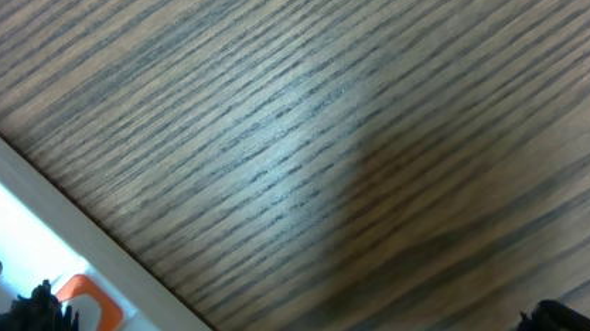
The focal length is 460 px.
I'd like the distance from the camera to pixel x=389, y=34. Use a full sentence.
The photo places pixel x=389, y=34 at a depth of 12.0 cm.
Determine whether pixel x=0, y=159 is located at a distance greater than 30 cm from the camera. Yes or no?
no
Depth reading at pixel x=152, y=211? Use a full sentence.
Pixel x=152, y=211 sits 12.8 cm from the camera.
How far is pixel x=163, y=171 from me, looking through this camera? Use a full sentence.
The estimated depth of pixel x=163, y=171 from the camera is 12.8 cm.
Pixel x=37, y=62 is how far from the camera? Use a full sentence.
Pixel x=37, y=62 lies at roughly 13.3 cm from the camera.
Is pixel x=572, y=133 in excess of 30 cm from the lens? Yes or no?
no
